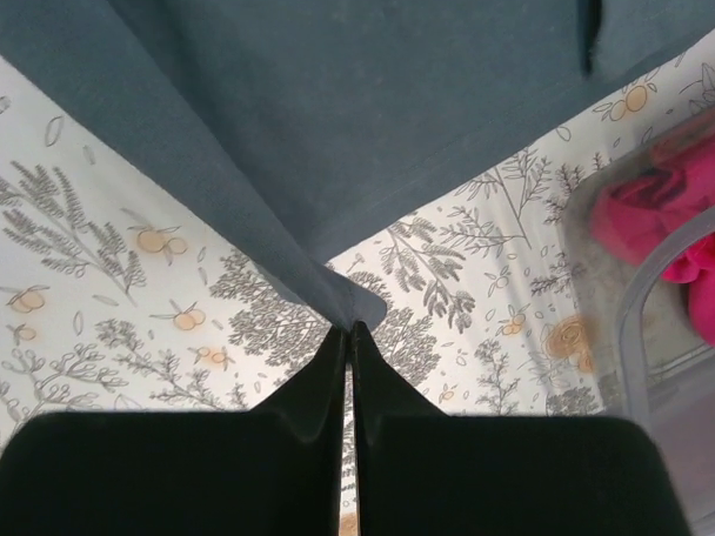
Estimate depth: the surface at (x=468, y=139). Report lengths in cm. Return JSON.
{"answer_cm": 21.2}

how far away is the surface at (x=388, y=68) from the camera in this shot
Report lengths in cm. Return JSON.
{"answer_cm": 18.6}

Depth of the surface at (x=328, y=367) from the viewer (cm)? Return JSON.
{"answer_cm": 10.1}

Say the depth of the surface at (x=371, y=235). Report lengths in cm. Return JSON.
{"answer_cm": 22.8}

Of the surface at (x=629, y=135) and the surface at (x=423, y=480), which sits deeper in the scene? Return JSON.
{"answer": "surface at (x=629, y=135)"}

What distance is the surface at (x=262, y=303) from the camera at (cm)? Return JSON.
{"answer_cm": 23.5}

